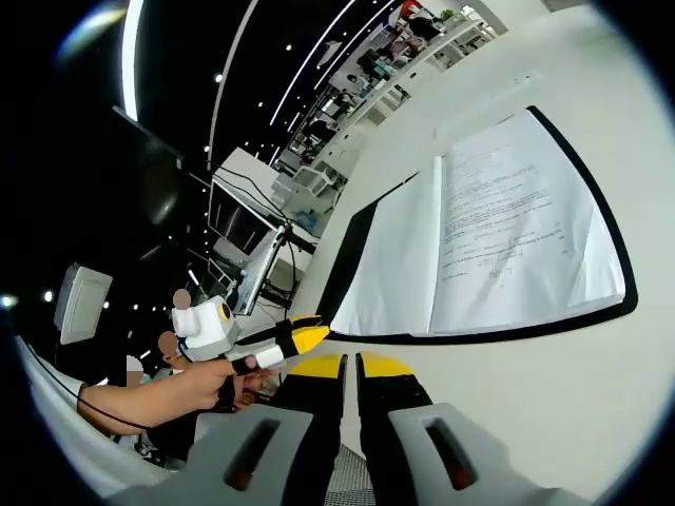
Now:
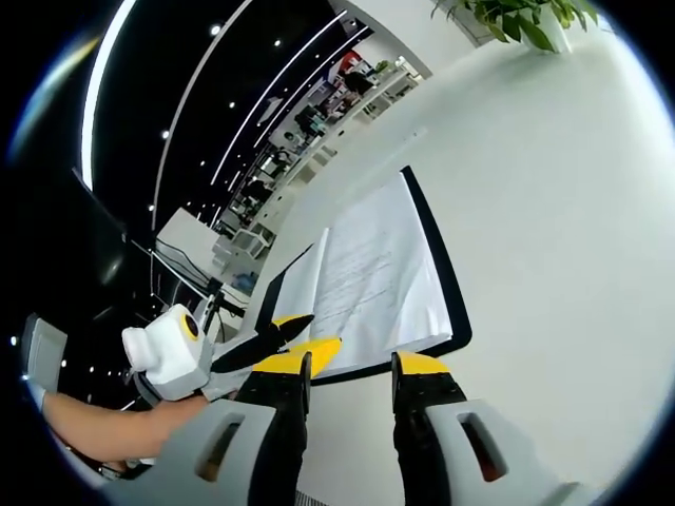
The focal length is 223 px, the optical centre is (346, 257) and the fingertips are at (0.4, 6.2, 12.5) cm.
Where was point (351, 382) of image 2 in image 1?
[510, 344]
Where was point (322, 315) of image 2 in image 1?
[460, 255]
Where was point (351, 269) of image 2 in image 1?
[495, 203]
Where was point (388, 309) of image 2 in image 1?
[563, 256]
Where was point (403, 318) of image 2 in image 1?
[587, 271]
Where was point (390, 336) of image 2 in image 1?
[573, 290]
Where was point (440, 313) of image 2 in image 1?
[618, 271]
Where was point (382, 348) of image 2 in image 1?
[564, 303]
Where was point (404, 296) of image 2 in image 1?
[583, 244]
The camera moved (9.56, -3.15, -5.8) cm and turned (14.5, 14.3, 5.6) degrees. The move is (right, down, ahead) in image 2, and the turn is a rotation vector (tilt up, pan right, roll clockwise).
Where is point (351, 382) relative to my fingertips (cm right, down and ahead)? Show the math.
In image 1: (510, 344)
Lens distortion: too large to triangulate
Depth by eye ≈ 19.7 cm
Right of the camera ≈ 0.5 cm
Down from the camera ≈ 12.3 cm
Offset = (right, down, depth) - fingertips = (0.5, 12.3, 19.7) - (0.4, 6.2, 12.5) = (0.1, 6.1, 7.2) cm
Would the fingertips close on that exact spot? no
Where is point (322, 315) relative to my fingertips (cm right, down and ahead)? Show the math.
In image 1: (460, 255)
Lens distortion: too large to triangulate
Depth by eye ≈ 28.8 cm
Right of the camera ≈ -3.3 cm
Down from the camera ≈ 7.7 cm
Offset = (right, down, depth) - fingertips = (-3.3, 7.7, 28.8) - (0.4, 6.2, 12.5) = (-3.7, 1.5, 16.3) cm
Would the fingertips close on that exact spot? no
